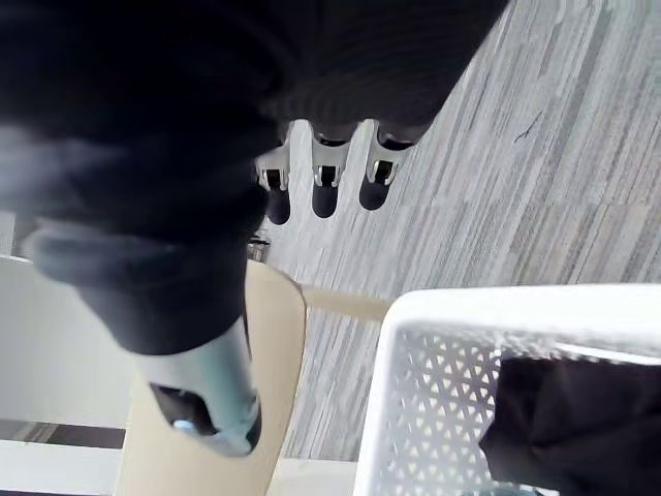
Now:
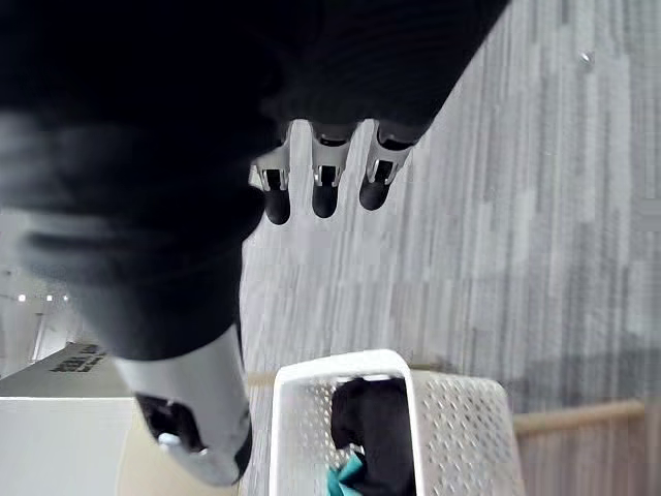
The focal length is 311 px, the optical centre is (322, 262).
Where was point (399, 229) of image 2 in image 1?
[556, 125]
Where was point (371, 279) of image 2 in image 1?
[486, 198]
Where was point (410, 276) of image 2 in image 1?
[562, 197]
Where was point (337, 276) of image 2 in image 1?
[431, 192]
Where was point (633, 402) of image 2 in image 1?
out of view
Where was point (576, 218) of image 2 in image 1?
out of view
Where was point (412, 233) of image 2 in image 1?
[583, 130]
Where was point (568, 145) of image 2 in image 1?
out of view
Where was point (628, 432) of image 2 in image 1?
out of view
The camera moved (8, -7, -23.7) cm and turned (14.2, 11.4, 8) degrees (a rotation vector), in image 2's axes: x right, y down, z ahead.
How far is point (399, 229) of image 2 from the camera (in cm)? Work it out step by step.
Match in image 1: (556, 125)
Lens distortion: small
Corrected for the turn = (556, 125) rotated by (-14.2, -11.4, -8) degrees = (446, 198)
Parallax in x = 446 - 399 = 47 px
Pixels from centre = 446 - 322 = 124 px
Depth = (focal length · move right - pixels from centre · move ahead) / parallax = (311 · 8 - 124 · (-23.7)) / 47 = (2488 - (-2938.8)) / 47 = 5426.8 / 47 = 115.5 cm
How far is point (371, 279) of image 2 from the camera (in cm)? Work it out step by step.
Match in image 1: (486, 198)
Lens distortion: small
Corrected for the turn = (486, 198) rotated by (-14.2, -11.4, -8) degrees = (406, 262)
Parallax in x = 406 - 371 = 35 px
Pixels from centre = 406 - 322 = 84 px
Depth = (focal length · move right - pixels from centre · move ahead) / parallax = (311 · 8 - 84 · (-23.7)) / 35 = (2488 - (-1990.8)) / 35 = 4478.8 / 35 = 128.0 cm
